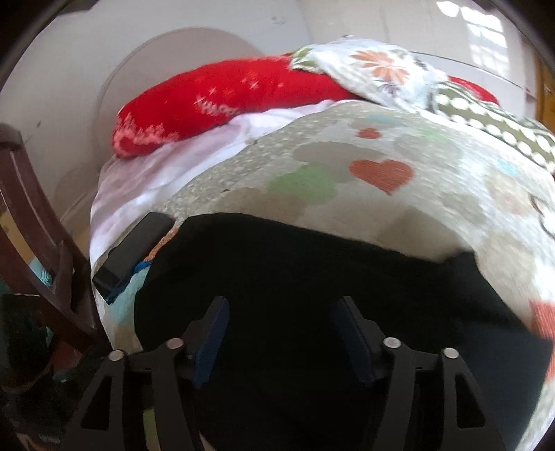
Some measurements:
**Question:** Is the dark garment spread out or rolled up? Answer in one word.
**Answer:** Spread

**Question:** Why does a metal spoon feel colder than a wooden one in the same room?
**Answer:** Metal conducts heat away from your hand faster than wood does.

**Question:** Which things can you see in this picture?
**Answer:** There is a dark garment and a small black phone-like object on a bed with a patterned sheet, along with red and floral pillows or cushions, and dark gripper parts at the edge.

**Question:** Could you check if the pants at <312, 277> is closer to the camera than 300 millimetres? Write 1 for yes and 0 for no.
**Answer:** 1

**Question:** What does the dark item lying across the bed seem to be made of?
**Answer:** Dark fabric

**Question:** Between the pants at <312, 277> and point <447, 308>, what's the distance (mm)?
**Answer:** 102 millimetres

